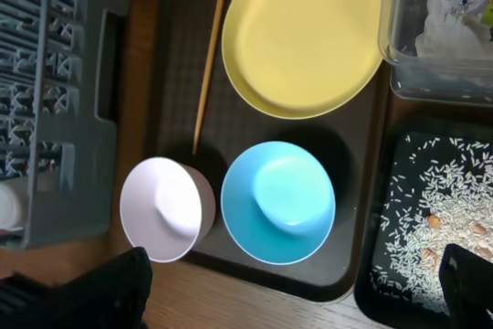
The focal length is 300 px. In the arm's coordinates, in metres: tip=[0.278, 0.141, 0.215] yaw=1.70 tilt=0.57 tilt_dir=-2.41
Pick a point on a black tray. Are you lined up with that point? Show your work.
Black tray: pixel (340, 136)
Where the gripper would land: (364, 205)
Error right in the picture ~ -0.024 m
Error up in the picture ~ 0.071 m
Picture right, in the arm's axes = (cos(yaw), sin(yaw)) = (cos(1.70), sin(1.70)) = (-0.129, 0.992)
Picture up, in the arm's axes = (-sin(yaw), cos(yaw)) = (-0.992, -0.129)
Move = error right * picture right + error up * picture up = -0.024 * (-0.129, 0.992) + 0.071 * (-0.992, -0.129) = (-0.067, -0.033) m
Target = tip + move = (0.278, 0.141) + (-0.067, -0.033) = (0.211, 0.108) m
Length of the move = sqrt((-0.067)**2 + (-0.033)**2) = 0.075 m
Lined up (within 0.02 m)? 0.075 >= 0.02, so no
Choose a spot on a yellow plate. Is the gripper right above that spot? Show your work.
Yellow plate: pixel (303, 58)
Where the gripper would land: (364, 205)
Error right in the picture ~ -0.064 m
Error up in the picture ~ 0.159 m
Picture right, in the arm's axes = (cos(yaw), sin(yaw)) = (cos(1.70), sin(1.70)) = (-0.129, 0.992)
Picture up, in the arm's axes = (-sin(yaw), cos(yaw)) = (-0.992, -0.129)
Move = error right * picture right + error up * picture up = -0.064 * (-0.129, 0.992) + 0.159 * (-0.992, -0.129) = (-0.149, -0.084) m
Target = tip + move = (0.278, 0.141) + (-0.149, -0.084) = (0.129, 0.057) m
Length of the move = sqrt((-0.149)**2 + (-0.084)**2) = 0.171 m
Lined up (within 0.02 m)? 0.171 >= 0.02, so no
